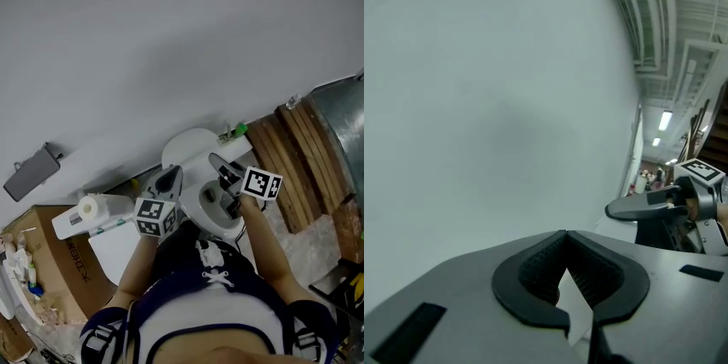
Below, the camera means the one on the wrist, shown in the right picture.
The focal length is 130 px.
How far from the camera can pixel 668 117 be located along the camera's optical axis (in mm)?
1989

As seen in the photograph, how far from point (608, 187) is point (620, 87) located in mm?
1028

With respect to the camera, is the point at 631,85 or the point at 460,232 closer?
the point at 460,232

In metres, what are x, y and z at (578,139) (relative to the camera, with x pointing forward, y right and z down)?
(0.597, 0.157, -0.209)

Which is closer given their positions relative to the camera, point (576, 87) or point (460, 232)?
point (460, 232)

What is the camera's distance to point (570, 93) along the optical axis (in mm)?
447

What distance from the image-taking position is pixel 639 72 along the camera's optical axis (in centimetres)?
116.6

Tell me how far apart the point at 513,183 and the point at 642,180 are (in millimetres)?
4834

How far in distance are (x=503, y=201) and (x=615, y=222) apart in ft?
1.059

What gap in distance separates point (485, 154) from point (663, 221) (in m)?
0.378

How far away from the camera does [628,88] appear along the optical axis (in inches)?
41.75

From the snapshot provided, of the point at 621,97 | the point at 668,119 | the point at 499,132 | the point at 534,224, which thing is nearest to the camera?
the point at 499,132

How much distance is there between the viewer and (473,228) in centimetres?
33.7

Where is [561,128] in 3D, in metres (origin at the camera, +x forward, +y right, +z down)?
(0.477, 0.057, -0.211)

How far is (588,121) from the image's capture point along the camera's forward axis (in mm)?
620

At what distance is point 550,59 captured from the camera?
1.044 ft

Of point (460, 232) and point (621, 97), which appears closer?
point (460, 232)

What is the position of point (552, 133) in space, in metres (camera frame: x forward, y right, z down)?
(0.452, 0.023, -0.178)

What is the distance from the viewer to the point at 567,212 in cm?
74.6

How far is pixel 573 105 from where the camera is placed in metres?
0.483

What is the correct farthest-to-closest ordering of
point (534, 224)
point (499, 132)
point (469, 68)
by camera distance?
1. point (534, 224)
2. point (499, 132)
3. point (469, 68)

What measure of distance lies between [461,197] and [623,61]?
1554 millimetres

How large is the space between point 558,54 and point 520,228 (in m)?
0.647
